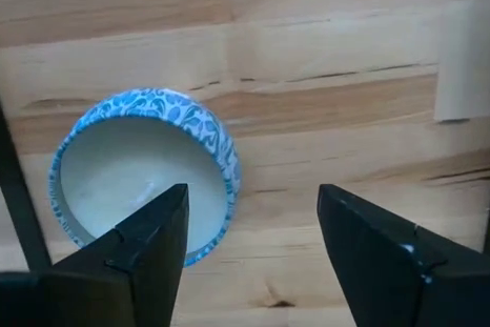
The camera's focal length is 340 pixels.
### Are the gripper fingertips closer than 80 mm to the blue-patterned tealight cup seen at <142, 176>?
Yes

